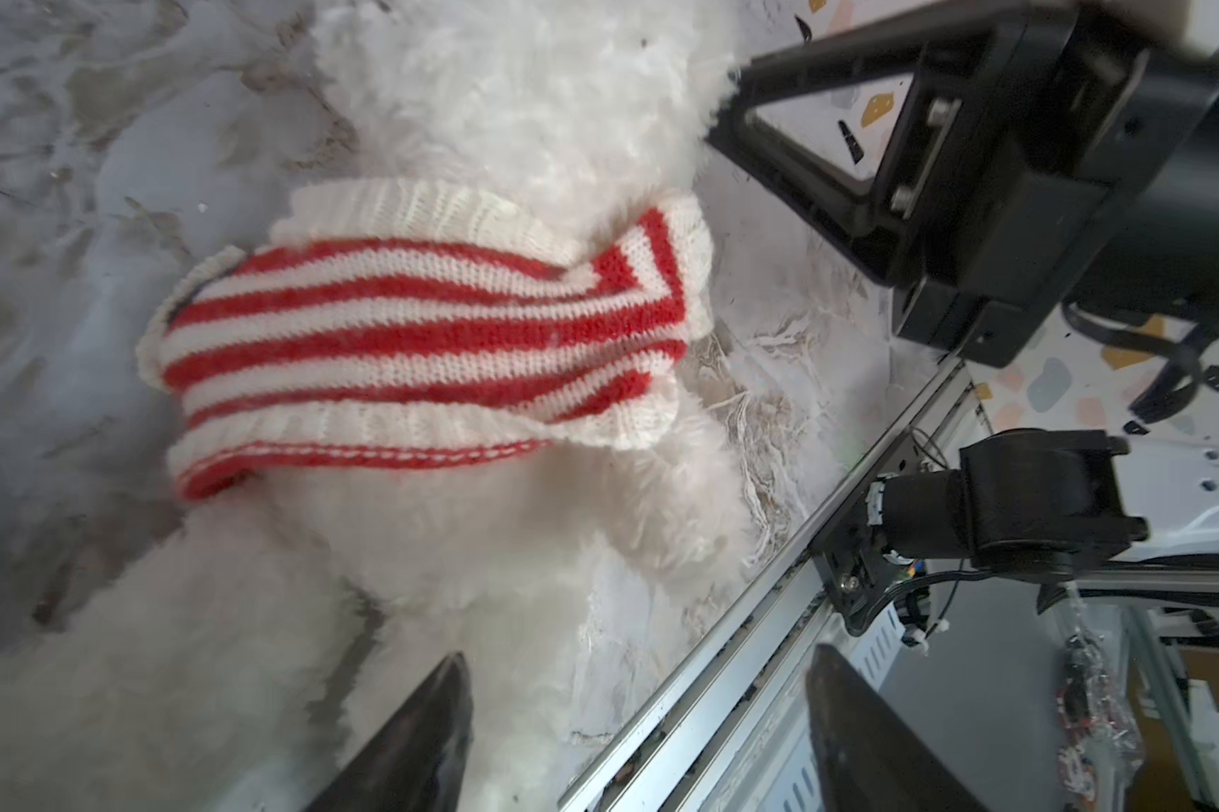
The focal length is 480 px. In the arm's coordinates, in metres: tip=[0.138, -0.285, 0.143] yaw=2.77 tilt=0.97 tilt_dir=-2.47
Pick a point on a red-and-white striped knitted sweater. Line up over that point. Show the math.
Red-and-white striped knitted sweater: at (422, 334)
Where the gripper would land: (438, 634)
Offset right in the image ≈ -0.040 m
Offset up in the image ≈ 0.072 m
Image right, in the arm's axes = (cos(yaw), sin(yaw)) = (cos(2.77), sin(2.77)) = (-0.932, 0.363)
Image up, in the arm's axes = (-sin(yaw), cos(yaw)) = (-0.363, -0.932)
Move = offset right × image right + offset up × image up = -0.040 × (-0.932, 0.363) + 0.072 × (-0.363, -0.932) = (0.011, -0.082) m
Goal = tip + move = (0.138, -0.285) + (0.011, -0.082) = (0.149, -0.367) m
Length of the move = √(0.011² + (-0.082)²) = 0.083 m
Already lined up (within 0.02 m)? 0.083 ≥ 0.02, so no
